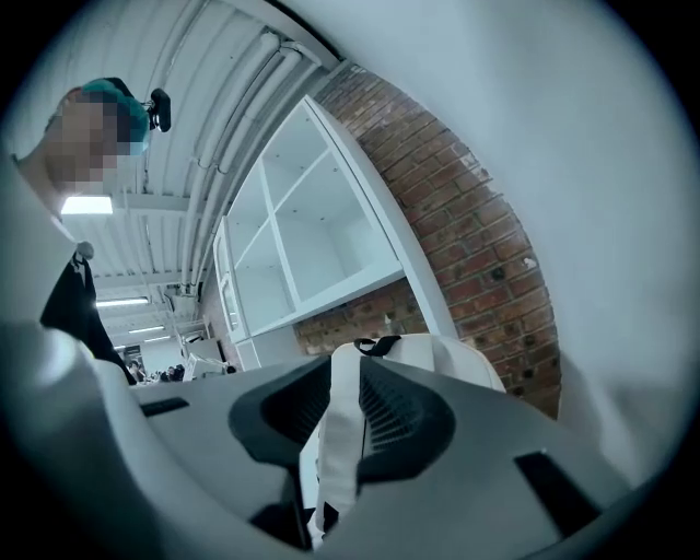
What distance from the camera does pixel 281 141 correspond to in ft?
1.65

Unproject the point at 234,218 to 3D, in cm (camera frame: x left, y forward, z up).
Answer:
(62.6, 78.6, 33.1)

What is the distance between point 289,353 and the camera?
0.75m

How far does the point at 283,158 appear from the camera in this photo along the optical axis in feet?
1.89

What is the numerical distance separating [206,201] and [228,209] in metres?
0.24

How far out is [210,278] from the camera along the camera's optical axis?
2346 mm

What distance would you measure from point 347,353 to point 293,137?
29.09 inches

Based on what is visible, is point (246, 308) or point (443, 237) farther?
point (246, 308)

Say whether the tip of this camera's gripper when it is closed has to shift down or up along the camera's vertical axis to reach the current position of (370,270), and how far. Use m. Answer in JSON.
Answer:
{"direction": "up", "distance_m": 0.066}

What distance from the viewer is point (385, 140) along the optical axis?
1.818 feet

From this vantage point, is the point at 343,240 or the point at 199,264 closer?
the point at 343,240

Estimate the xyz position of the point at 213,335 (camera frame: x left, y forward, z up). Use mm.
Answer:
(2538, 2550, -1093)

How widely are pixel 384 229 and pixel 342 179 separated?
0.899 ft

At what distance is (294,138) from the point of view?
511 mm

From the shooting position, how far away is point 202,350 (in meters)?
2.01

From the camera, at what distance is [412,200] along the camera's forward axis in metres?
0.53

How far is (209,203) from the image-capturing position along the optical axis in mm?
1215

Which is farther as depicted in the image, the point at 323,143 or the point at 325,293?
the point at 323,143

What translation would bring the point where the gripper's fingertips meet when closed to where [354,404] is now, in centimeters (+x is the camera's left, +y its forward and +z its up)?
(-1.8, 9.9, -13.0)

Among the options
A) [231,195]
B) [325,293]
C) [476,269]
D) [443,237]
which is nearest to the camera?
[325,293]

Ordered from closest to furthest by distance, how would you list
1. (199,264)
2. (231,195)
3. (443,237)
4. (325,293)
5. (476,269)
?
(325,293) → (476,269) → (443,237) → (231,195) → (199,264)

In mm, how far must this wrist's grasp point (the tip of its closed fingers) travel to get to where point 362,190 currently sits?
298

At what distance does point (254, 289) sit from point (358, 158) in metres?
0.71

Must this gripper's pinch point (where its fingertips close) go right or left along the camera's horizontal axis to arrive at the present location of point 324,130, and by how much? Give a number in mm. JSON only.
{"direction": "left", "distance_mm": 53}

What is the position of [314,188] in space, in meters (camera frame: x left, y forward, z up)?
(0.096, 0.441, 0.258)

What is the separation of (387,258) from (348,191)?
1.138 ft

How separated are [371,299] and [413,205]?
15.12 inches
